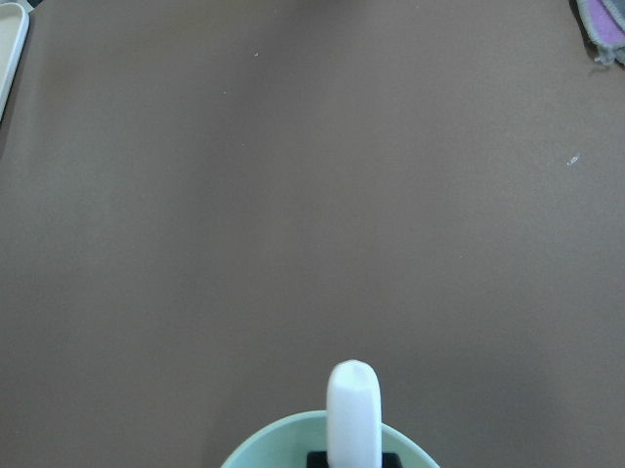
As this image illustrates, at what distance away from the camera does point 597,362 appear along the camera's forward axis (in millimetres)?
245

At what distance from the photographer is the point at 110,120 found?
40.9 centimetres

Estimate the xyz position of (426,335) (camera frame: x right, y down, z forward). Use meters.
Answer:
(0.068, 0.062, 0.272)

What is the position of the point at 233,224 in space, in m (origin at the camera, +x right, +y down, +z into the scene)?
(-0.059, -0.006, 0.335)

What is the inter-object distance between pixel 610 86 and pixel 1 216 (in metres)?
0.492

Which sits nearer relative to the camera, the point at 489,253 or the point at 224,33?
the point at 489,253

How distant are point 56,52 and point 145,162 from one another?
0.200 meters

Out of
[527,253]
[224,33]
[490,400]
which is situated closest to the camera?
[490,400]

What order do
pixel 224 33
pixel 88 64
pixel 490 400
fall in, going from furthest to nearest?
pixel 88 64 → pixel 224 33 → pixel 490 400

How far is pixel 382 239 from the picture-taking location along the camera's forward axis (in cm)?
30.2

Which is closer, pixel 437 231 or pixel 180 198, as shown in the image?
pixel 437 231

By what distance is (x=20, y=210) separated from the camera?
394 millimetres

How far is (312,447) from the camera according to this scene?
0.234m

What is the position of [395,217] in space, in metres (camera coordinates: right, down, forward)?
(0.055, -0.010, 0.306)

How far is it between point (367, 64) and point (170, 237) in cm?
20.6

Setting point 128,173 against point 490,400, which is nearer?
point 490,400

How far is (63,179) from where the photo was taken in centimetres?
39.5

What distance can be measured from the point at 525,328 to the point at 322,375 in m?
0.123

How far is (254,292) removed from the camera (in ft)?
1.018

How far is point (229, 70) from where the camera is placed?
0.396 meters

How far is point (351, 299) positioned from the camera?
0.292 metres

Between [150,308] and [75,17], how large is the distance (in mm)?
354

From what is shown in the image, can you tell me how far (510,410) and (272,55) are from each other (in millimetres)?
323
